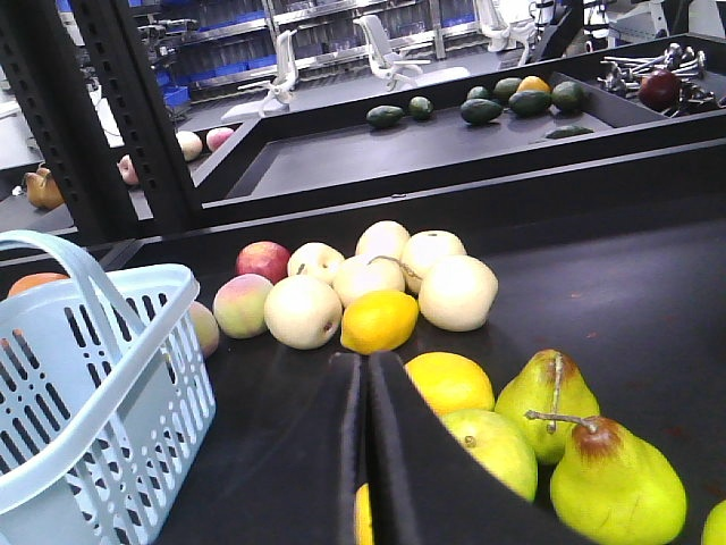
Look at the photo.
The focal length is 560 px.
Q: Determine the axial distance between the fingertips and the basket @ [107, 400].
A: 7.9 inches
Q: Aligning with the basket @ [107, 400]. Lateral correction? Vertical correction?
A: 6.2 inches to the left, 5.6 inches down
